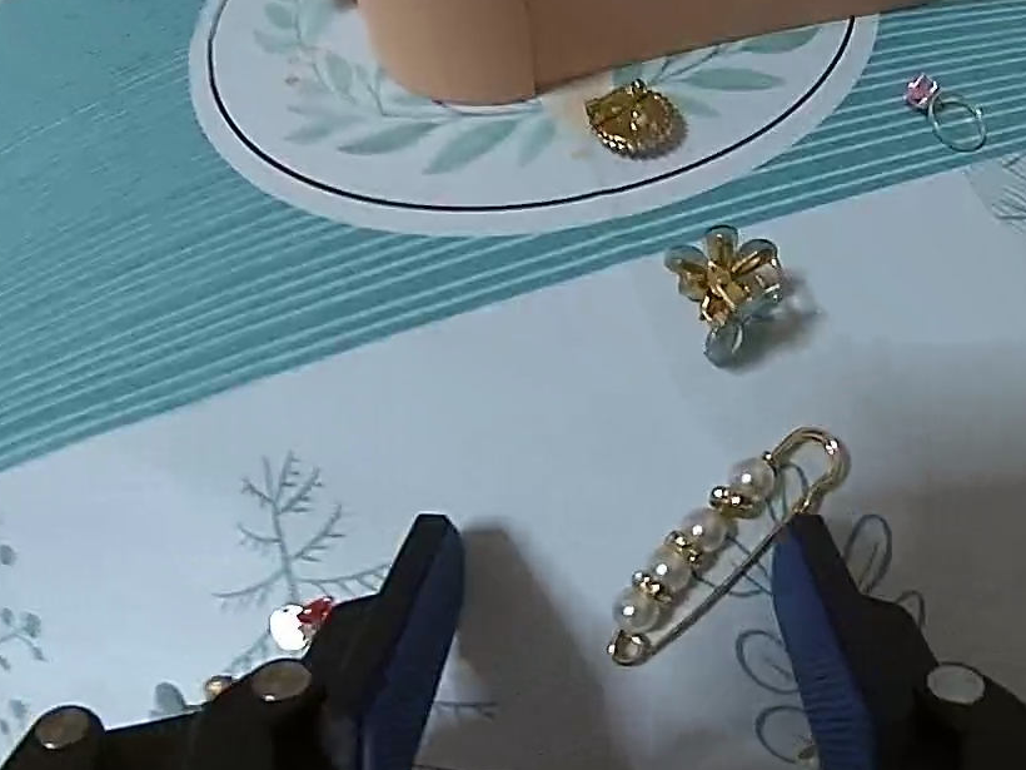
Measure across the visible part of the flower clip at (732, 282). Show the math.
Real size ≈ 1.9 cm
Opposite edges: (709, 230), (752, 325)
Size in pixels = √((752 - 709)² + (325 - 230)²) = 104 px
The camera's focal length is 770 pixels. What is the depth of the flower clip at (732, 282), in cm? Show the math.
Distance = focal length · real size / size in pixels = 770 · 1.9 / 104 = 14.1 cm
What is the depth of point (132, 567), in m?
0.13
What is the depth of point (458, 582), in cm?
12.0
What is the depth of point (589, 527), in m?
0.13
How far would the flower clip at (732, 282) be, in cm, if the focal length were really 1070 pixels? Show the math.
Distance = focal length · real size / size in pixels = 1070 · 1.9 / 104 = 19.5 cm
